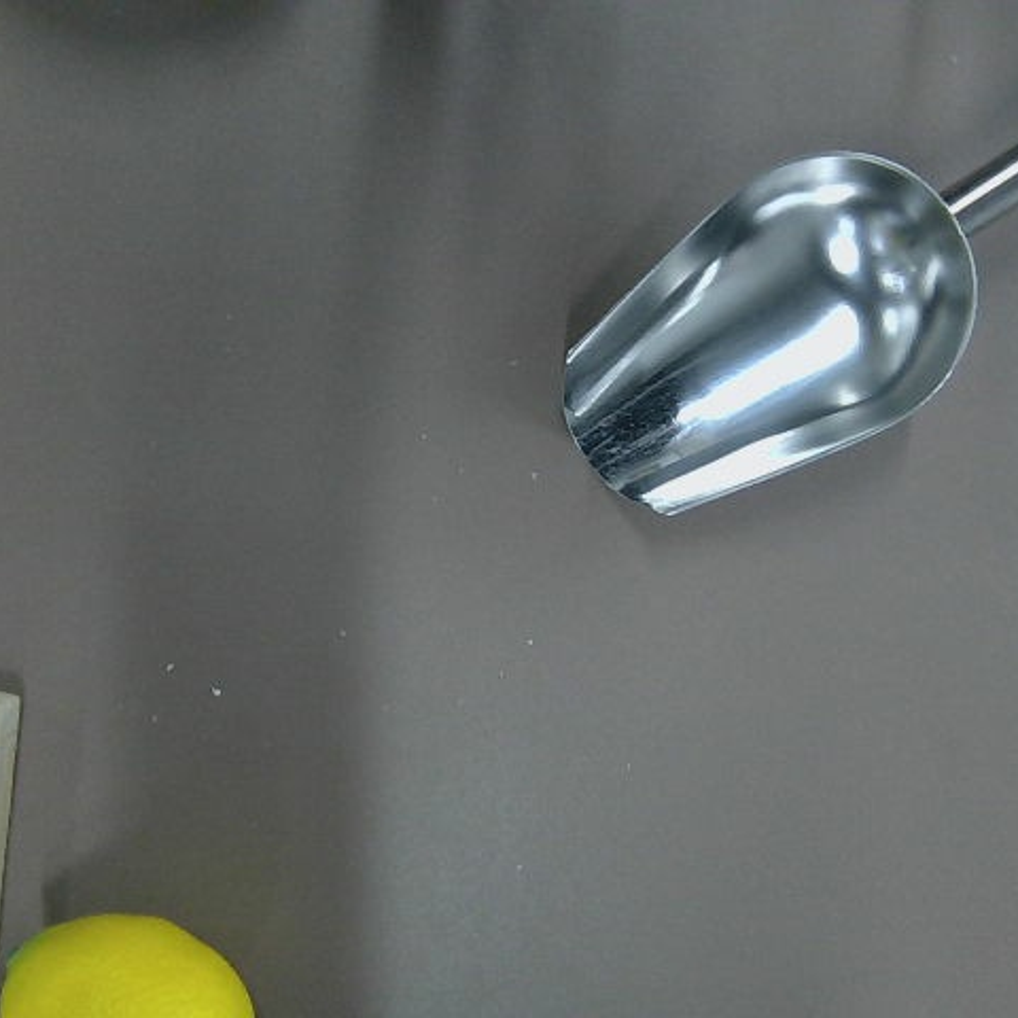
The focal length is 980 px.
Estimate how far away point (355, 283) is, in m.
0.367
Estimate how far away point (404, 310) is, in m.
0.369
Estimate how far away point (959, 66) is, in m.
0.378
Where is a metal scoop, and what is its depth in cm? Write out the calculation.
Location: (809, 317)
Opposite edges: (804, 160), (966, 342)
Span in the image = √((966 − 804)² + (342 − 160)²) = 244 px
Physical span ≈ 8.4 cm
Depth = focal length × physical span / span in the image = 980 × 8.4 / 244 = 33.7 cm
